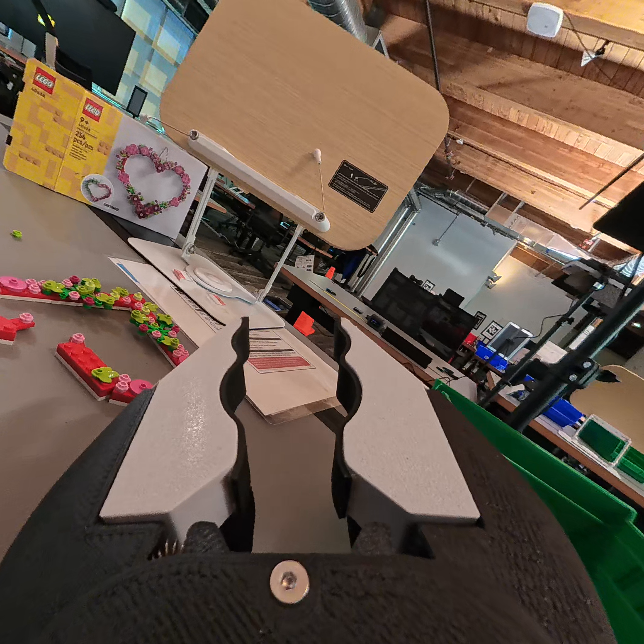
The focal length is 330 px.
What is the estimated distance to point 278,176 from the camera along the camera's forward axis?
456 mm

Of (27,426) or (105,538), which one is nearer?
(105,538)

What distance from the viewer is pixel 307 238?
15.484 feet

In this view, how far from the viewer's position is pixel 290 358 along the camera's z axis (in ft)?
1.42

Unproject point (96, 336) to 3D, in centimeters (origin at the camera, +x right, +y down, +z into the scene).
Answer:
(-17.9, 1.1, 24.7)

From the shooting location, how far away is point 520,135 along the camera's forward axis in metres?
5.07

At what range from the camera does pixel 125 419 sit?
0.08 metres

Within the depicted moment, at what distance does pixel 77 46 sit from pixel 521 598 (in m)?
6.99

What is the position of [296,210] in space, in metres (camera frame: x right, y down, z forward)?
(-0.036, -0.140, 0.440)

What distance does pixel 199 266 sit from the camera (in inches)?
21.03

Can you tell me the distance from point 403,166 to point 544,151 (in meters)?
5.66

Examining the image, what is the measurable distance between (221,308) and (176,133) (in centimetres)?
23.9

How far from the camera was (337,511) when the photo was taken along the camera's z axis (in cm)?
22.1

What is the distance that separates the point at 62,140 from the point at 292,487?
0.54 m

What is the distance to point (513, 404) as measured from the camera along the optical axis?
1.39 meters

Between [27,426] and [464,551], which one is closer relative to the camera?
[464,551]

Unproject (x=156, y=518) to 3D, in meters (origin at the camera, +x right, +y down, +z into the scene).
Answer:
(-0.031, 0.037, 0.057)

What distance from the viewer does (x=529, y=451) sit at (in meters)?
0.31

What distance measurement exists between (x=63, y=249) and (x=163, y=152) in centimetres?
26.8

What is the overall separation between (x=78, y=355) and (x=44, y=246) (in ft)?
0.64
